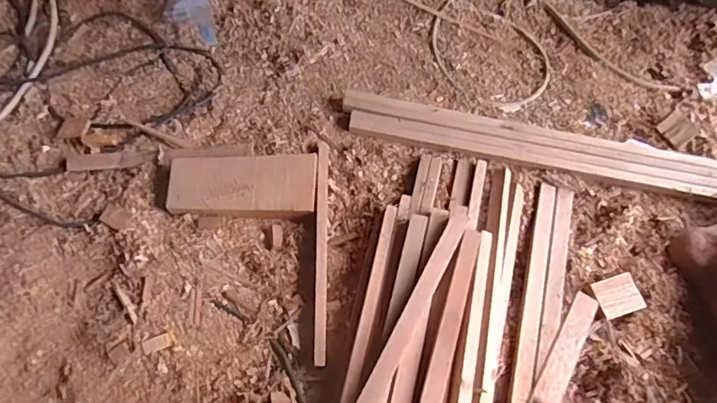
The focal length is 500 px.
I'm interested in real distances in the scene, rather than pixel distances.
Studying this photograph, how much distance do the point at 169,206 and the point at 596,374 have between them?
2.092ft

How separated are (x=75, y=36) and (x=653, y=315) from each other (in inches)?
43.99

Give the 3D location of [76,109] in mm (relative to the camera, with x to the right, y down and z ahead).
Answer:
(-499, -163, 891)

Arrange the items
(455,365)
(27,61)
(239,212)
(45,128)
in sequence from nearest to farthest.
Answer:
(455,365)
(239,212)
(45,128)
(27,61)

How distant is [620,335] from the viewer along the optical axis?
2.197 ft

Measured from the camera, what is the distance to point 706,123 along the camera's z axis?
2.753ft

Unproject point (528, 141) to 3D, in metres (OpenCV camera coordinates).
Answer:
(0.272, -0.097, 0.802)

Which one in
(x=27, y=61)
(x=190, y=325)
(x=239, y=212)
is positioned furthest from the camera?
(x=27, y=61)

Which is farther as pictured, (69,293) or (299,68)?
(299,68)

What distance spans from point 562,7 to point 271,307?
77.6 centimetres

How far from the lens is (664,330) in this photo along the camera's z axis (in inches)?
26.79

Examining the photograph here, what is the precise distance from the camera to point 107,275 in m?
0.73

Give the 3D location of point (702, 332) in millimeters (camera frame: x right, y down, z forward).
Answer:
(444, 170, 647)

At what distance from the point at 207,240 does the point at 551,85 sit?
641mm

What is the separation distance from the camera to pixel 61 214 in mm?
772

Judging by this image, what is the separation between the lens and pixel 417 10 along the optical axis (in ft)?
3.12

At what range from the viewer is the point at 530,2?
0.96m

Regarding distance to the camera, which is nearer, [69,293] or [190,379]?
[190,379]

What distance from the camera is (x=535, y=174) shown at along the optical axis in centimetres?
79.6

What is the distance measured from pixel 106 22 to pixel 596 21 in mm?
957

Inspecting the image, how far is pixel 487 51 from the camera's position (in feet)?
3.00

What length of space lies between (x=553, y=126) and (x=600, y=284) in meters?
0.29

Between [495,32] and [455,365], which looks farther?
[495,32]
